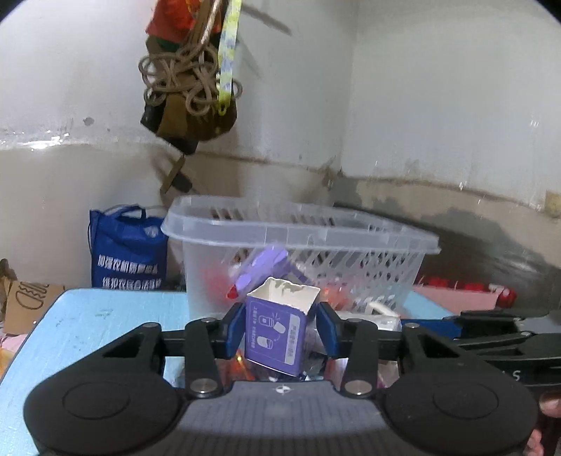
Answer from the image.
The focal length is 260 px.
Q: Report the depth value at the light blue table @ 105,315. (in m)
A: 0.242 m or so.
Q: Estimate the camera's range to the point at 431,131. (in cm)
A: I'd estimate 95.1 cm.
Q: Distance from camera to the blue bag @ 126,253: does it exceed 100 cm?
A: no
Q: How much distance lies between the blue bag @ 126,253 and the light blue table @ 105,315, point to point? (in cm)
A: Straight line: 48.6 cm.
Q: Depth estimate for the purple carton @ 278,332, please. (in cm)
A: Looks like 13.0 cm.
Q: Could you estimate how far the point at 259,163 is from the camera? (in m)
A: Estimated at 1.043 m.
